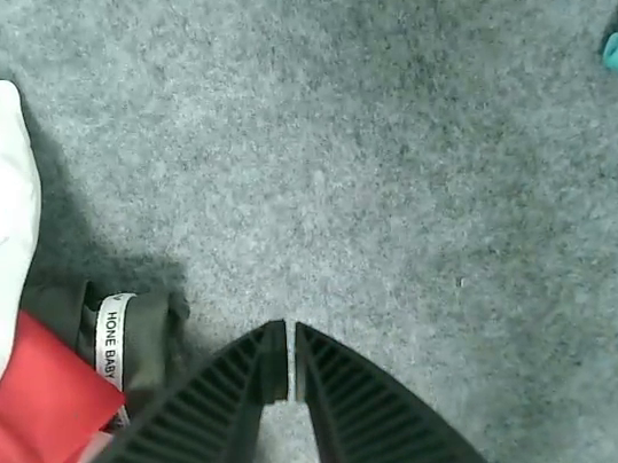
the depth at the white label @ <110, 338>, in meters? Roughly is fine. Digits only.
0.18
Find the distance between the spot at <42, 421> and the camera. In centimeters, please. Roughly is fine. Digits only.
17
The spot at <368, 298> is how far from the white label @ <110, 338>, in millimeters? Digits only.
103
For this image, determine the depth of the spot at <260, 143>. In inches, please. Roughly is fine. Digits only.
8
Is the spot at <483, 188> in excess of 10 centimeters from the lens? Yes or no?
Yes.
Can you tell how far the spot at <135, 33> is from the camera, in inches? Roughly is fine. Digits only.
7
